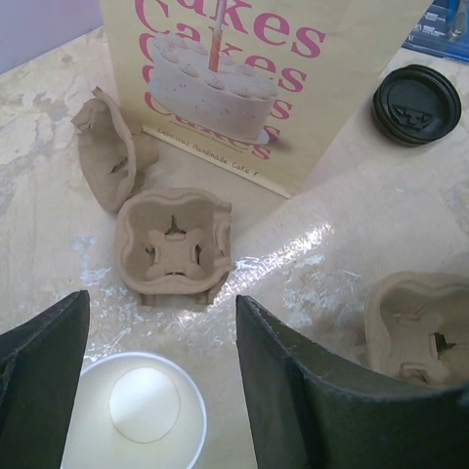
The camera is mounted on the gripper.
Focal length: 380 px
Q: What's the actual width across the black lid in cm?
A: The width across the black lid works out to 9.1 centimeters.
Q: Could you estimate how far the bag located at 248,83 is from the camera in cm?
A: The bag located at 248,83 appears at a camera distance of 28.4 centimeters.
